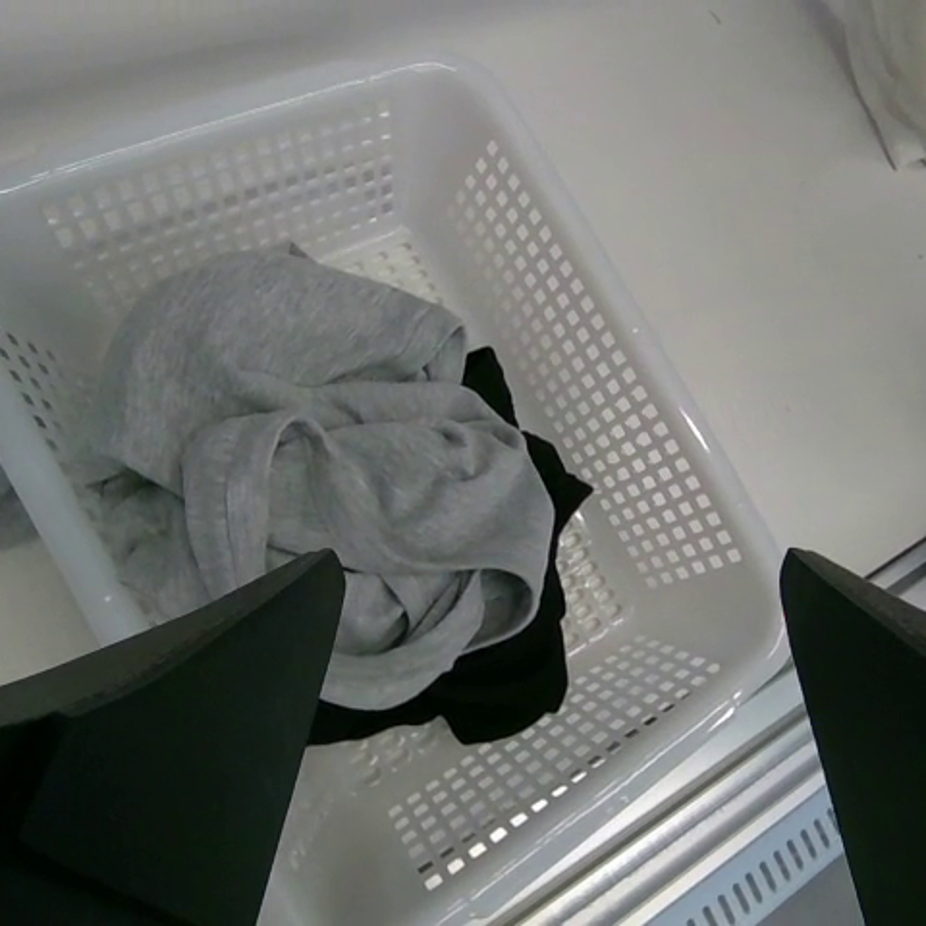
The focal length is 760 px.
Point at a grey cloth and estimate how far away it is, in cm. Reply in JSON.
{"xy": [282, 409], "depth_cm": 30.6}
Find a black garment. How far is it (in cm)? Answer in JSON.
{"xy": [506, 685], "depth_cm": 36.0}
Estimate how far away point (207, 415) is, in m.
0.292
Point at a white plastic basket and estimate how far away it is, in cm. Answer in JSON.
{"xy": [406, 174], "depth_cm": 41.4}
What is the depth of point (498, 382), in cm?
41.3
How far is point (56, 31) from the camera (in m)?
0.414
